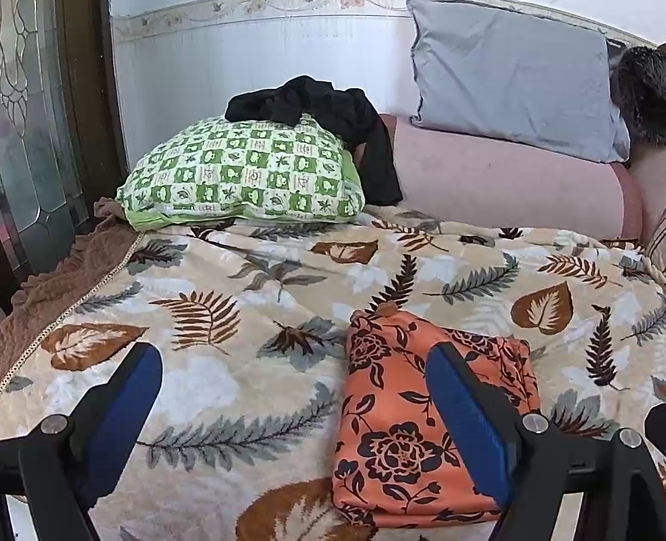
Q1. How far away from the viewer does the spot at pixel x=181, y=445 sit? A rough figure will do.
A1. around 14 in

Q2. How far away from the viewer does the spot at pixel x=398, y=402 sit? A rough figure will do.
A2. around 15 in

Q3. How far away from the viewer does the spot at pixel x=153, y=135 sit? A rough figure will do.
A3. around 47 in

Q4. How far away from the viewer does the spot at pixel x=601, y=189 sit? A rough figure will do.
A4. around 30 in

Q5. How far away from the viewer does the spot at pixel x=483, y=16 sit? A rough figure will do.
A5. around 30 in

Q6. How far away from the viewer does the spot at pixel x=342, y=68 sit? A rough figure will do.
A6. around 39 in

